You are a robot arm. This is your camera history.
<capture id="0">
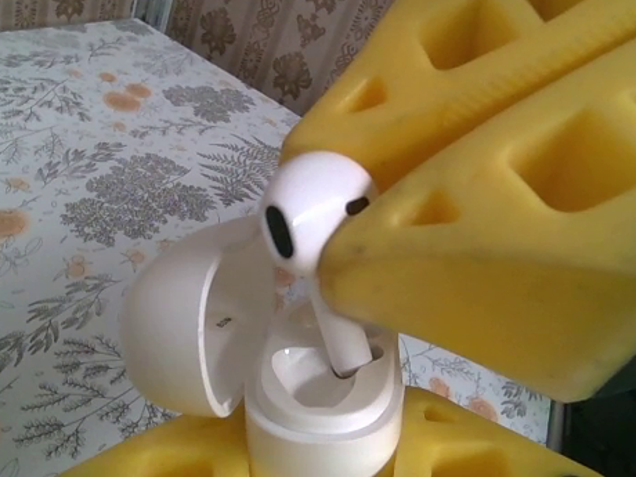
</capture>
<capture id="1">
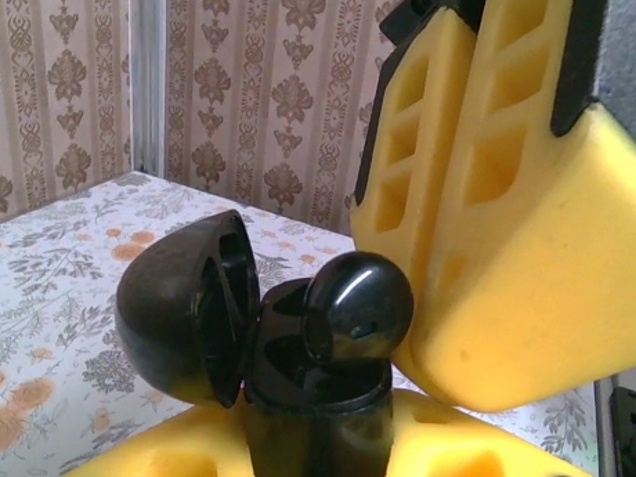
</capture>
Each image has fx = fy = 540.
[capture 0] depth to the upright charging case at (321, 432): 6.3 cm.
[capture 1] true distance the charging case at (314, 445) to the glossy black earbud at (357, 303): 2.2 cm.
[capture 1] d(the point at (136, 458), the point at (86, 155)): 83.7 cm.
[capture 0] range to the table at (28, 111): 51.3 cm.
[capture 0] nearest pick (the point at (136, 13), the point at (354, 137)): The point at (354, 137).
